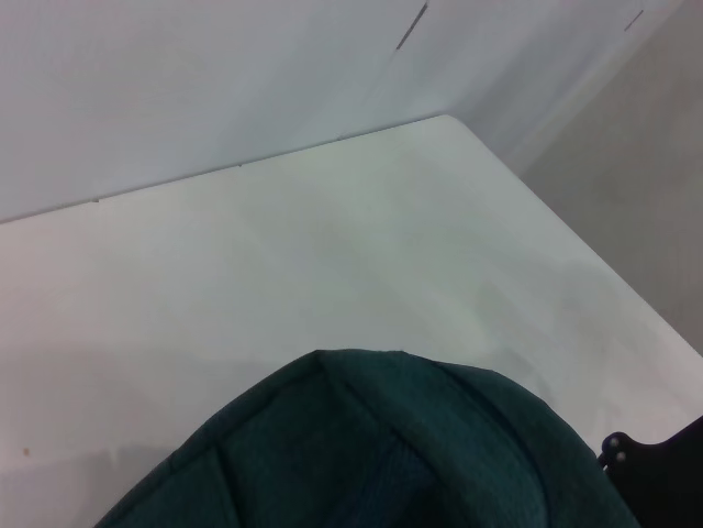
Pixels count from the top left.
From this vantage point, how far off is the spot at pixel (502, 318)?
Depth: 58.5 cm.

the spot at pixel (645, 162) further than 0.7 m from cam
yes

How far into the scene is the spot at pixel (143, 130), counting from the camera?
The depth is 39.6 cm.

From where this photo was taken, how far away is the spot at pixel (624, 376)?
I'd say 62.7 cm.

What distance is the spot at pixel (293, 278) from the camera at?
Depth: 47.8 cm.

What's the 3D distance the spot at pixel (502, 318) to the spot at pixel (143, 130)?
Best guess: 34.2 cm.

